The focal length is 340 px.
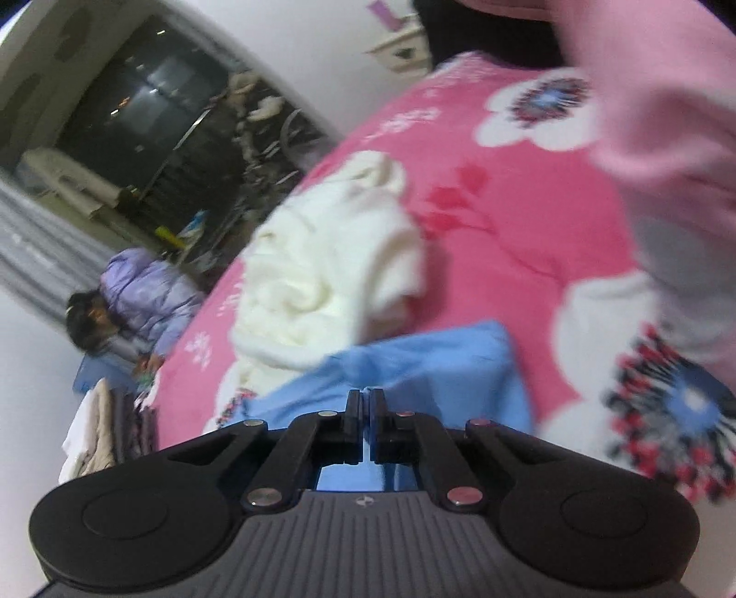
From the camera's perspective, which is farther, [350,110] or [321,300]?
[350,110]

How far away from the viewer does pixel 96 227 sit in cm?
179.0

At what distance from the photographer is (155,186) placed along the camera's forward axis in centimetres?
254.6

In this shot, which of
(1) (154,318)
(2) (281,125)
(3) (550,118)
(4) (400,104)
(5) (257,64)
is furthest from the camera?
(2) (281,125)

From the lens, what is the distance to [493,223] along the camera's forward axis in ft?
0.959

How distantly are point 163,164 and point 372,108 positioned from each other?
2216 millimetres

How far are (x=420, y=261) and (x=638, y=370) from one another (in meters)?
0.193

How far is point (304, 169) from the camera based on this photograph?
185.8cm

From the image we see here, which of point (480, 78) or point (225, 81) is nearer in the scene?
point (480, 78)

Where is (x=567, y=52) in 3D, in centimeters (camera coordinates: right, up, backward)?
(28.1, 36.5, -30.7)

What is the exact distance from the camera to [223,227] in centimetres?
284.4

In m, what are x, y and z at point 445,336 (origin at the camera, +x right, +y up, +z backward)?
(0.061, -0.016, -0.258)

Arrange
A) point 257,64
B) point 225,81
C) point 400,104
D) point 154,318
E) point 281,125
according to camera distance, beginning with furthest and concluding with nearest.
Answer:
point 225,81 → point 281,125 → point 257,64 → point 154,318 → point 400,104

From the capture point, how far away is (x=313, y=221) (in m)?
0.450

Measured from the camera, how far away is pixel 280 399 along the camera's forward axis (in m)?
0.348

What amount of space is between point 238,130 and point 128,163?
1567 mm

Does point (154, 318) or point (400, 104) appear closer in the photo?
point (400, 104)

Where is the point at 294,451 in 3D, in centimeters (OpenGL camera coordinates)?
(-1.6, -3.1, -7.2)

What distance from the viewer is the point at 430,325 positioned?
0.284 m

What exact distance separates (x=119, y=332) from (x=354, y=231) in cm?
119.8

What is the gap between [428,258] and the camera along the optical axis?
32.8cm

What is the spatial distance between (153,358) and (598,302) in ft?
4.217

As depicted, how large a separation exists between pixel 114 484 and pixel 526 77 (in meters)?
0.597
